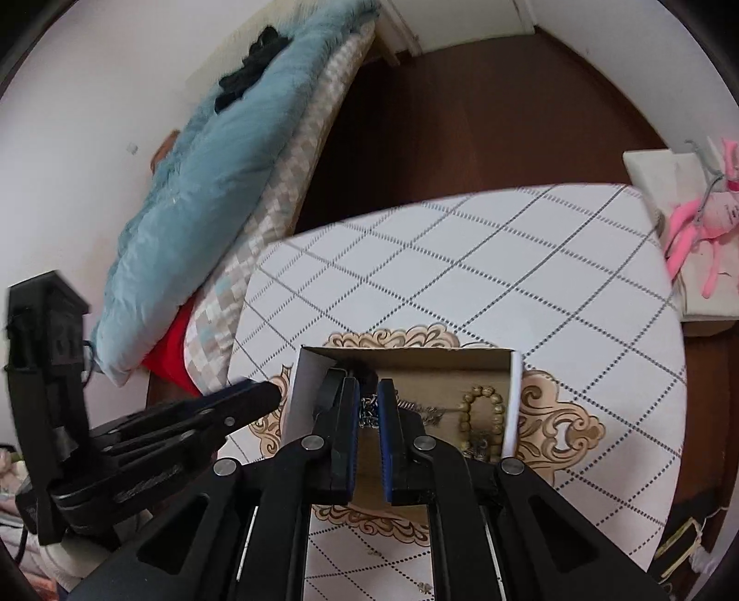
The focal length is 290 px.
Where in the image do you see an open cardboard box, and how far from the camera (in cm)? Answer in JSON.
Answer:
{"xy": [515, 401], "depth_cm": 14.6}

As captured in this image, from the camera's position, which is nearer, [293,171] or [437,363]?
[437,363]

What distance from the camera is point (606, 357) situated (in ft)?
0.56

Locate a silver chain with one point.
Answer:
(415, 409)

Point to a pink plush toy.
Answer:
(706, 217)

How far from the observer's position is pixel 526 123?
0.78 meters

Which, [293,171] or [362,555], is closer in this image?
[362,555]

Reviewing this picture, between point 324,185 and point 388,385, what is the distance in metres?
1.26

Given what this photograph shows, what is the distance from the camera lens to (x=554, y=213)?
230mm

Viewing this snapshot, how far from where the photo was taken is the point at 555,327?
0.20 meters

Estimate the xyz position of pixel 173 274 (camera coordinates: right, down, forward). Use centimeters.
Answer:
(-32.9, -6.7, 40.1)

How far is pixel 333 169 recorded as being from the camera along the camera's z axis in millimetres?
1204

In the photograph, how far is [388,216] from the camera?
33.8 cm

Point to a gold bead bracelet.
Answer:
[483, 411]

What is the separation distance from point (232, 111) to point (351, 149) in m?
0.80

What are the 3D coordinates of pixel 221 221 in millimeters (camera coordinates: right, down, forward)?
(-259, -163, 438)

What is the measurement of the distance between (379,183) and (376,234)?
796mm

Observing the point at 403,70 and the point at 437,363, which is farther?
the point at 403,70

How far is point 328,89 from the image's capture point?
0.67m

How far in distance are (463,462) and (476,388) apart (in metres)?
0.17

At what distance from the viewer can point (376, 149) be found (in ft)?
3.64

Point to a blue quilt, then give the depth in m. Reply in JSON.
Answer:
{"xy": [222, 153], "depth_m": 0.431}

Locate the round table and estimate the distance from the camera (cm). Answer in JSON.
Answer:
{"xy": [508, 277], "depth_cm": 23.9}
